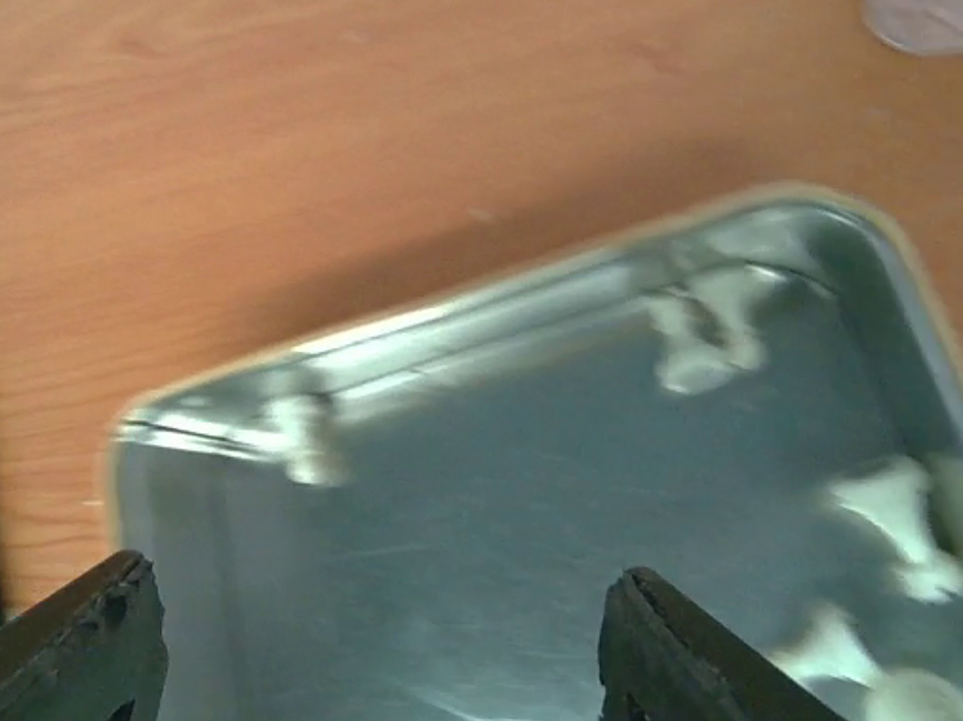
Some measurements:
Which way is the white chessman at (887,495) from the fingertips, left or right, and how far? Round it.
Right: 4in.

Would the gripper still be short of the white chessman at (887,495) after advancing 1.7in in the direction it points?
Yes.

